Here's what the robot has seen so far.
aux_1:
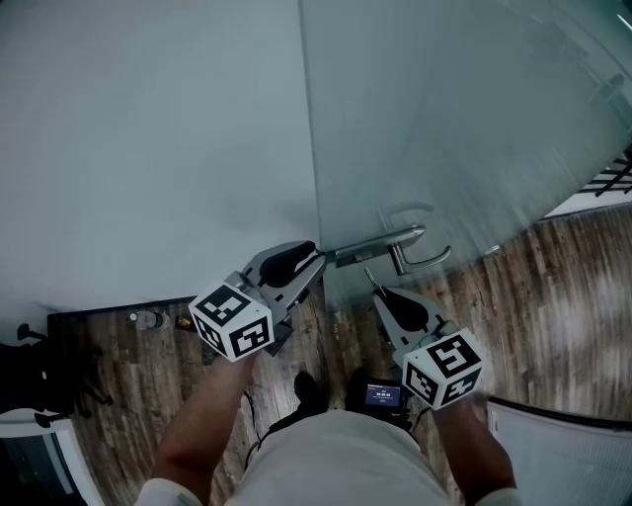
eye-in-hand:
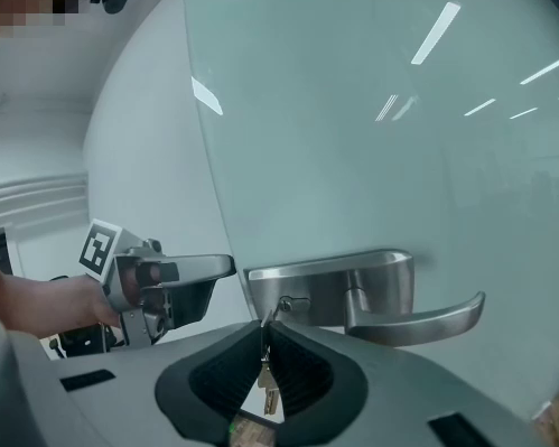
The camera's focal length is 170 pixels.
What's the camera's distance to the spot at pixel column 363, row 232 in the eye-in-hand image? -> around 154mm
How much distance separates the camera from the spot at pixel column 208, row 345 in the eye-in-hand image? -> around 62mm
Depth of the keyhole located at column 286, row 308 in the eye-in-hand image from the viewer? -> around 165mm
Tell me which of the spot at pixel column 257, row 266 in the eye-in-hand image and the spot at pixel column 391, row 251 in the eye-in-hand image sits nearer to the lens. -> the spot at pixel column 391, row 251 in the eye-in-hand image
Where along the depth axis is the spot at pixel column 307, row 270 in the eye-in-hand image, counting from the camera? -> around 162mm
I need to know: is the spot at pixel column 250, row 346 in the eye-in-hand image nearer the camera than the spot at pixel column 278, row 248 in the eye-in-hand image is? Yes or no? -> yes
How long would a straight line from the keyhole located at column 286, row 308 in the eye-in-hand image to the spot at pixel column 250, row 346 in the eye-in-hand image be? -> around 86mm
